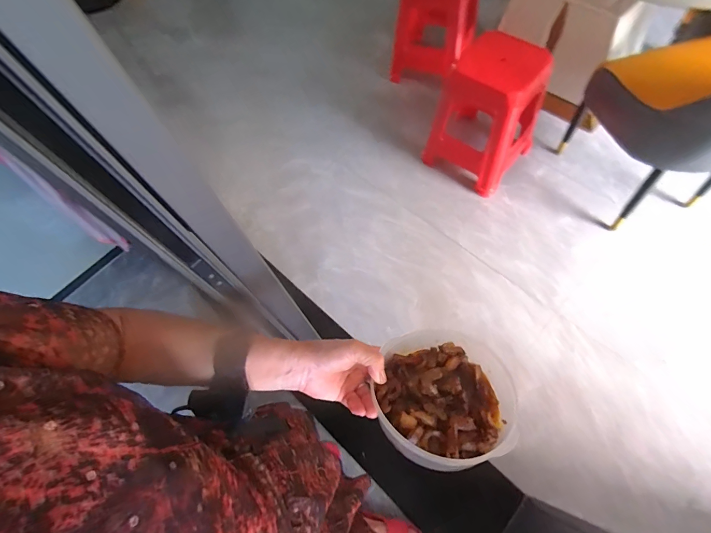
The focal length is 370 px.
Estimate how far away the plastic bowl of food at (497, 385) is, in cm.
44.7
